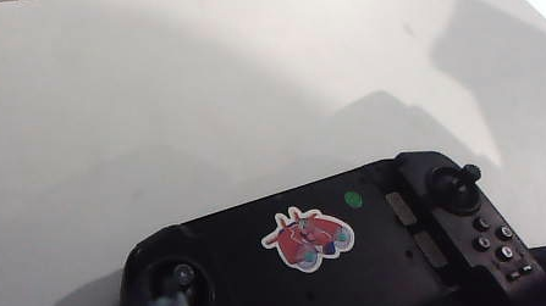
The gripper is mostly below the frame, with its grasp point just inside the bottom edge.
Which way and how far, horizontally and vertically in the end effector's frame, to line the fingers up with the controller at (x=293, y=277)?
0.050 meters to the right / 0.139 meters down
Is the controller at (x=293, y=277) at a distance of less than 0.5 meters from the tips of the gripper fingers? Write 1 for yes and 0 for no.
1
